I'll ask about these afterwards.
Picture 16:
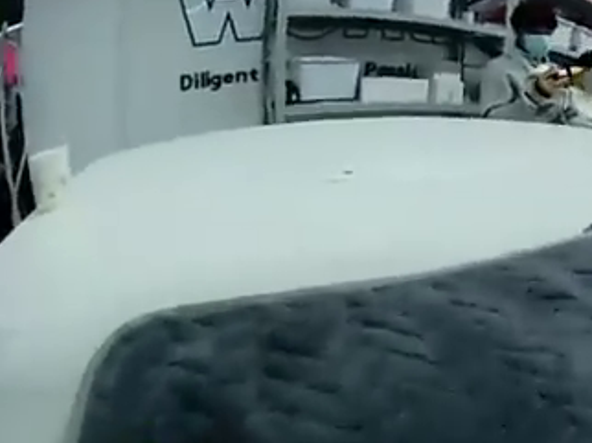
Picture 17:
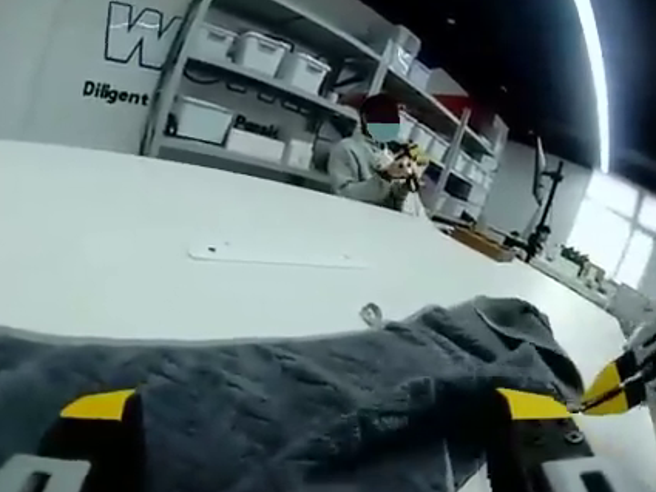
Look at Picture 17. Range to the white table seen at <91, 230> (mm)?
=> 286
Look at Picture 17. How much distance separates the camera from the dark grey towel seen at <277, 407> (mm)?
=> 168
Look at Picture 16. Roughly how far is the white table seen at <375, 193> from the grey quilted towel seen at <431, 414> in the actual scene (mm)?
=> 301
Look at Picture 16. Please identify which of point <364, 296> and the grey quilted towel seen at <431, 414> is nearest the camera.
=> grey quilted towel seen at <431, 414>
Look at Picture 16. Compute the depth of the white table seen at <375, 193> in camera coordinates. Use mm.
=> 393
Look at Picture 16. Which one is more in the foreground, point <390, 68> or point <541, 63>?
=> point <541, 63>
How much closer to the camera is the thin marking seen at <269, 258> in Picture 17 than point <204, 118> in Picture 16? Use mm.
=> 2127
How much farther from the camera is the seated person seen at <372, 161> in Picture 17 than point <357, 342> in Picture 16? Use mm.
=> 1480
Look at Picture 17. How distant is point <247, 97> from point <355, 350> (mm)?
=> 2668
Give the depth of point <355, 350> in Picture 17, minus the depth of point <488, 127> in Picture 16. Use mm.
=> -695
